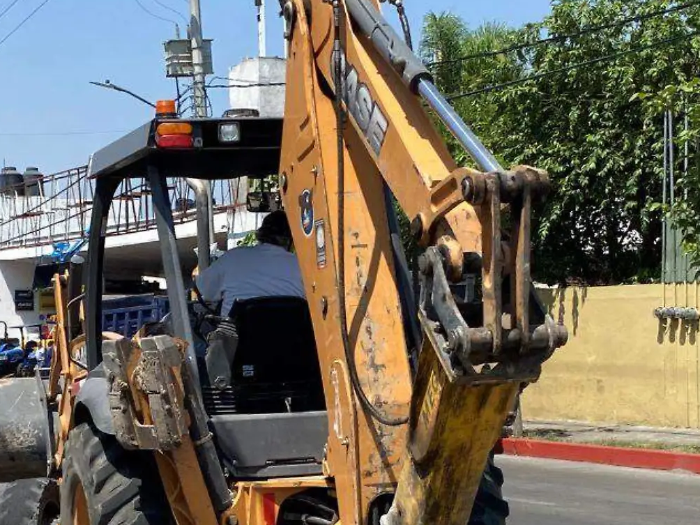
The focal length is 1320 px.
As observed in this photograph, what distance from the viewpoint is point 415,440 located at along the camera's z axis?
464 centimetres

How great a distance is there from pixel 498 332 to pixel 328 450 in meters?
1.74

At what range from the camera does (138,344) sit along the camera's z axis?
6003 mm

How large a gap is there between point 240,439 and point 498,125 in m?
18.7

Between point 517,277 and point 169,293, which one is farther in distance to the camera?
point 169,293

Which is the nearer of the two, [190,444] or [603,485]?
[190,444]

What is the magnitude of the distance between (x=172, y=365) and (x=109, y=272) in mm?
2639

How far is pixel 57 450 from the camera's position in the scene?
7.83 m

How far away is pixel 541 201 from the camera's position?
4.23 metres

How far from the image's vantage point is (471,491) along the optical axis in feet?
15.5

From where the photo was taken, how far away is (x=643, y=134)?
22.4 meters

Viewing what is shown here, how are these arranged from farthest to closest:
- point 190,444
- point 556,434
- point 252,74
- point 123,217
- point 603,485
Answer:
point 252,74 > point 556,434 > point 603,485 > point 123,217 > point 190,444

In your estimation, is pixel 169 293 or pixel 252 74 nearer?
pixel 169 293

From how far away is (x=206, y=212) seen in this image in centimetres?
716

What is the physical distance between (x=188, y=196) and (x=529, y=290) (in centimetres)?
363

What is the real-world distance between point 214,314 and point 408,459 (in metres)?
1.98

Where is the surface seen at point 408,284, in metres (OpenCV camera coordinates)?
(0.24, 0.09, 5.53)

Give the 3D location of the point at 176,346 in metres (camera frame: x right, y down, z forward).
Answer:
(-0.78, 0.38, 5.94)

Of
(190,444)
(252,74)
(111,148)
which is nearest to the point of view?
(190,444)

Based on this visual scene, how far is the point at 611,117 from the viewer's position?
22.9m

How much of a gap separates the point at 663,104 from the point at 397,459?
13.1m

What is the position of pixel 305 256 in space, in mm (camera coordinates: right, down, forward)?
(-196, -27, 5775)

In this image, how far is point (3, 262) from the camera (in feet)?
179
